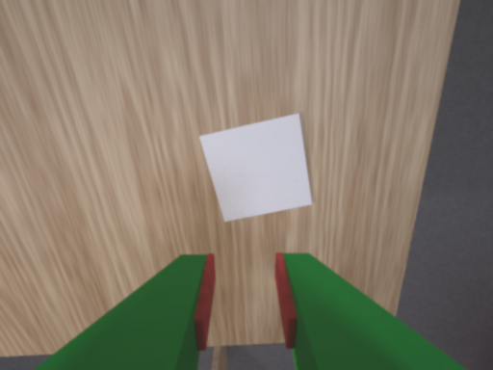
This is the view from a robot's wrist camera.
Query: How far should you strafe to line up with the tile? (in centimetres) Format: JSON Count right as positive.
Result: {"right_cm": 1.4}
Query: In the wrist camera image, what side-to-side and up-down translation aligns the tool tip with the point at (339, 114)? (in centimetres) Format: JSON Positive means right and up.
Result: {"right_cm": 8.3, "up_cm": 2.9}
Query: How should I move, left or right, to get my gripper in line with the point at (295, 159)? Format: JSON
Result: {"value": "right"}
